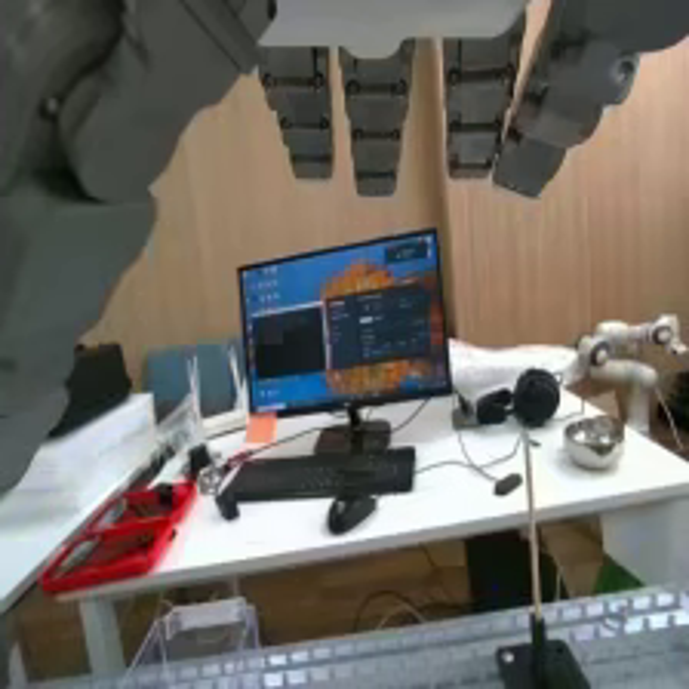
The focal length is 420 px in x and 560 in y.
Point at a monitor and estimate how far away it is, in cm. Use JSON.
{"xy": [355, 327], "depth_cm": 109.6}
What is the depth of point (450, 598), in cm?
169.0
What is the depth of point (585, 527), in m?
2.005
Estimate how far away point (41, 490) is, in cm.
101.4
